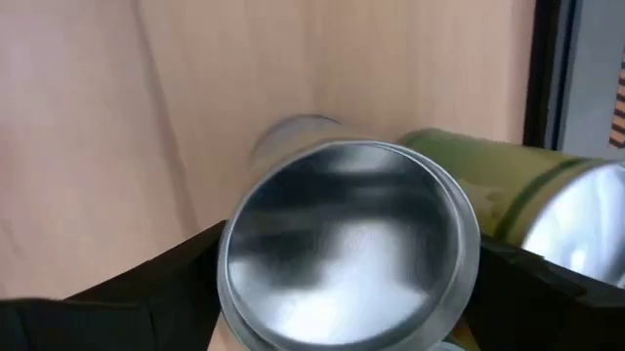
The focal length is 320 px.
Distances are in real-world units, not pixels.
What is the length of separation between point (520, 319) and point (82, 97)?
227 millimetres

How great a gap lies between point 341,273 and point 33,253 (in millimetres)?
216

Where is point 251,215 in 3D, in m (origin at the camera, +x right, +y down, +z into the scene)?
(-0.015, 0.010, 0.081)

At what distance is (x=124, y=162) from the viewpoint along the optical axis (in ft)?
0.65

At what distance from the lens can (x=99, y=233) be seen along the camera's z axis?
204mm

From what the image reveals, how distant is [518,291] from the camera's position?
70mm

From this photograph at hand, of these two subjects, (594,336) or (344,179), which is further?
(344,179)

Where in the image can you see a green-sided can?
(517, 199)

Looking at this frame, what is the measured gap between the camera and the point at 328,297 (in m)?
0.09

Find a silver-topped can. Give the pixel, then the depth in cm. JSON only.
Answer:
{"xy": [348, 243], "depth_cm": 8.5}

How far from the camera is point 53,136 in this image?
7.27 inches

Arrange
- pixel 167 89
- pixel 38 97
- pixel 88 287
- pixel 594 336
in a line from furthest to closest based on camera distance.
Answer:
pixel 88 287
pixel 38 97
pixel 167 89
pixel 594 336

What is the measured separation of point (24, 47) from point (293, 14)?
148 millimetres

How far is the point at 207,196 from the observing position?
0.17 m

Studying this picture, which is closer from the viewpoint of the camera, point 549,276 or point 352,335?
point 549,276

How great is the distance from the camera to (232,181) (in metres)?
0.17

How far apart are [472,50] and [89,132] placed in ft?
0.76

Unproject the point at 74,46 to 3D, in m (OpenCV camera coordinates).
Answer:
(-0.133, -0.074, 0.176)

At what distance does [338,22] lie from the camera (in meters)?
0.16
